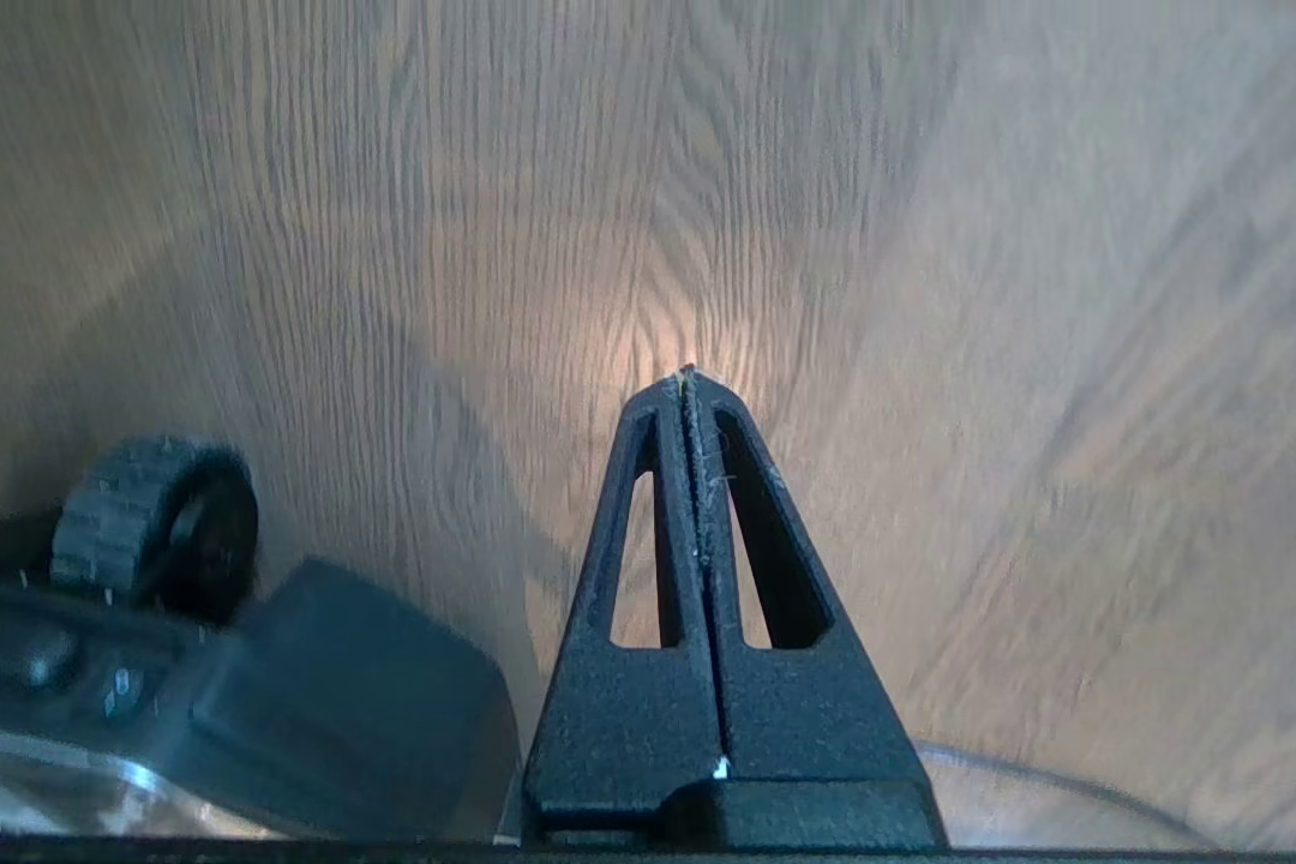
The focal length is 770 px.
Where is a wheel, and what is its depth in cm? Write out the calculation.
Location: (155, 538)
Edge pixels: (64, 502), (256, 542)
Size in pixels = √((256 - 64)² + (542 - 502)²) = 196 px
Actual size ≈ 12.1 cm
Distance = focal length · actual size / size in pixels = 770 · 12.1 / 196 = 47.5 cm
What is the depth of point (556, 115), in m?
0.38
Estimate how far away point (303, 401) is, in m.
0.51
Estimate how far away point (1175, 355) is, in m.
0.40
